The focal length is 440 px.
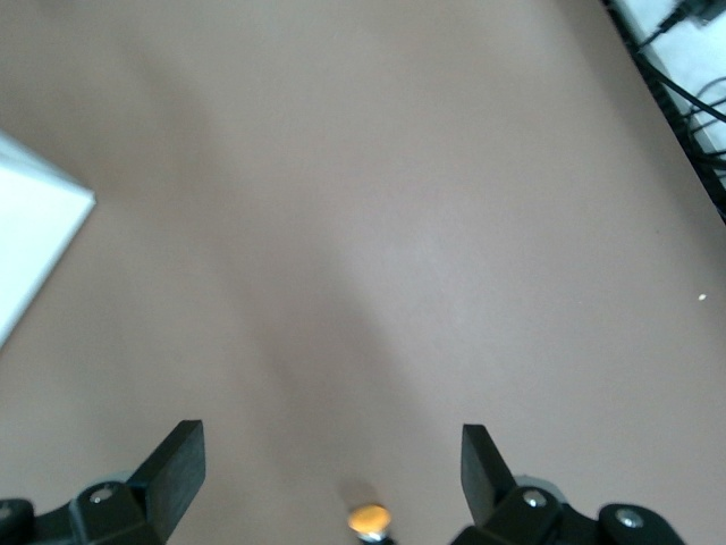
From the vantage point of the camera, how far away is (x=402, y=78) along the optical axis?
483 mm

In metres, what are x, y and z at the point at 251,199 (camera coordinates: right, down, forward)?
(-0.127, -0.083, 0.487)

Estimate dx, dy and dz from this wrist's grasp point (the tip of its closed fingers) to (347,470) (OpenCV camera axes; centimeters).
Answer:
(-0.9, 14.9, 30.1)

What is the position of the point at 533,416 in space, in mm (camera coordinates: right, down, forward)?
(175, 148, 455)

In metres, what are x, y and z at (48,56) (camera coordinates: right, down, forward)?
(-0.374, -0.256, 0.512)

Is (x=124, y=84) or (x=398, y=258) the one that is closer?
(x=398, y=258)

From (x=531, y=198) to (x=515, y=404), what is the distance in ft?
0.718

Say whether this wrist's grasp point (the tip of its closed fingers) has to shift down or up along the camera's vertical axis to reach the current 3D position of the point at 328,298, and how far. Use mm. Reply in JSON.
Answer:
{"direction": "up", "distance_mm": 34}

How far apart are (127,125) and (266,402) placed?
0.353 metres

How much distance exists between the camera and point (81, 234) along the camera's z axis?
0.498 metres

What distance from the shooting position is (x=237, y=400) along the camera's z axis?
18.76 inches

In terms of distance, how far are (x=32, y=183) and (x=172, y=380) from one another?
0.784ft

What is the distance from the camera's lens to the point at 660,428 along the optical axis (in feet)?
1.465

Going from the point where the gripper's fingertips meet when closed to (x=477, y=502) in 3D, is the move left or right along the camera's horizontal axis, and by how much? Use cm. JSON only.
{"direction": "right", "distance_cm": 4.3}

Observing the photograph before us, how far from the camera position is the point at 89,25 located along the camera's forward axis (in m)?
0.511

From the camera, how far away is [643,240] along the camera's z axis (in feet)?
1.499

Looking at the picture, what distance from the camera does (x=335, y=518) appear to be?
46.3cm

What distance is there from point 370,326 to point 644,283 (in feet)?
0.954

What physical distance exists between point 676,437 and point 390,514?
12.00 inches

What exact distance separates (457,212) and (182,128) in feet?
1.065

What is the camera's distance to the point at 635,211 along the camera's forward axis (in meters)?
0.459

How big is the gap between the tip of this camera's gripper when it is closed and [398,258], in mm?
322

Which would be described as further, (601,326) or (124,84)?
(124,84)

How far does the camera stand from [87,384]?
488 millimetres
